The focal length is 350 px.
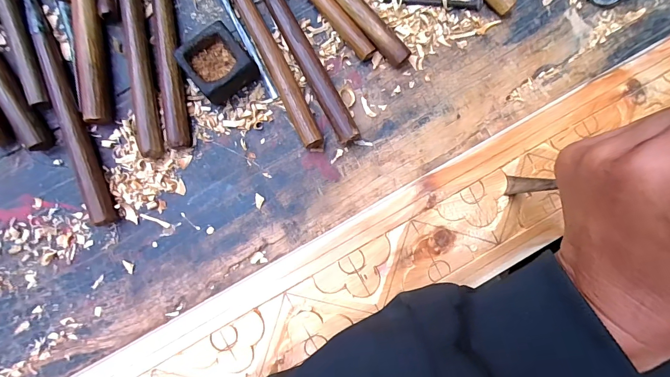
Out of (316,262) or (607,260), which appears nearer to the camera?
(607,260)

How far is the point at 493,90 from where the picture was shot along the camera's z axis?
313mm

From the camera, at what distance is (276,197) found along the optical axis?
0.300 meters

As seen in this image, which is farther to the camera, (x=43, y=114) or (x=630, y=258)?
(x=43, y=114)

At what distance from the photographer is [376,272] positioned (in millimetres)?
276

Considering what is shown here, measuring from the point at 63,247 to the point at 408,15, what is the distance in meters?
0.351

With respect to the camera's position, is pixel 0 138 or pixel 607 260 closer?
pixel 607 260

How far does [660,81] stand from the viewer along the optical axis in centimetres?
29.3

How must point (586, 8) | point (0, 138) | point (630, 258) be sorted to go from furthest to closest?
1. point (586, 8)
2. point (0, 138)
3. point (630, 258)

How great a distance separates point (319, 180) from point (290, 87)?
0.265ft

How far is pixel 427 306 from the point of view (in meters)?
0.216

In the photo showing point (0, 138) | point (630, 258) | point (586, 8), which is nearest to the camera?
point (630, 258)

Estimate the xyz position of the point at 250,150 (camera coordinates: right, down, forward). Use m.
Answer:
(-0.072, -0.032, 0.300)

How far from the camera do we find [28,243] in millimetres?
286

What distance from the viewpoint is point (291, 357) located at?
27.3cm

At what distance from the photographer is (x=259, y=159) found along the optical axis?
300 millimetres

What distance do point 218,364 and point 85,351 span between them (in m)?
0.120

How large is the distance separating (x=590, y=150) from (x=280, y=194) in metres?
0.216

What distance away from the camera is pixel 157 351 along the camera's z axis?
269mm

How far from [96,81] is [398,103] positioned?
0.247m

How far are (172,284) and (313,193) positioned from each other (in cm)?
14.1

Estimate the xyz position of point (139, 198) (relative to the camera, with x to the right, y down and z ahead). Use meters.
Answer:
(-0.162, 0.008, 0.291)

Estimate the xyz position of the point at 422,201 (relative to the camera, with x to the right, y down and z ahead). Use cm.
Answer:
(7.0, 1.0, 27.9)
